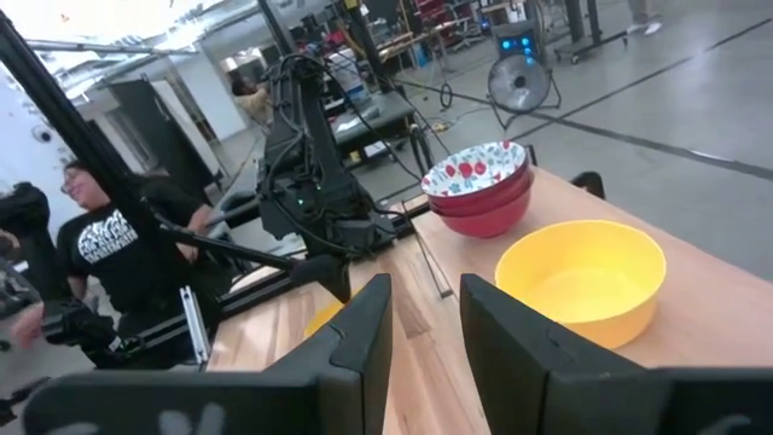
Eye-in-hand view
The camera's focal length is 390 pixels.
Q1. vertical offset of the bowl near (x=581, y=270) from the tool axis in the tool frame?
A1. 10.5 cm down

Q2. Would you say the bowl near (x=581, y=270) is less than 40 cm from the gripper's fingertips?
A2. Yes

